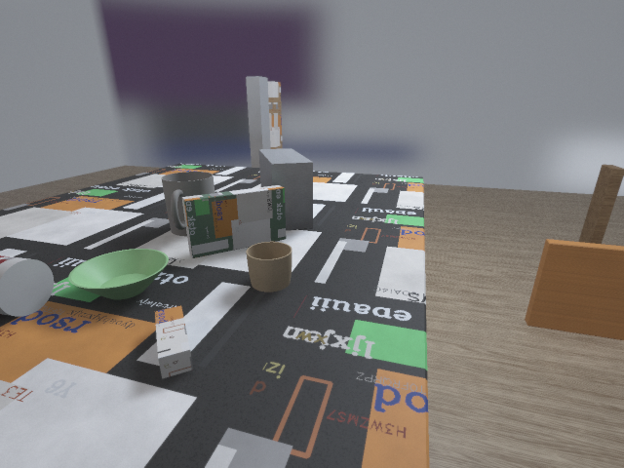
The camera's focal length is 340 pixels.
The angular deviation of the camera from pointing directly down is 69 deg.
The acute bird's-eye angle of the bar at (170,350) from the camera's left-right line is 65 deg.
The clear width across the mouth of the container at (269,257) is 5.0 cm.
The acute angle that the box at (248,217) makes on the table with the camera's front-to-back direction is 60 deg.
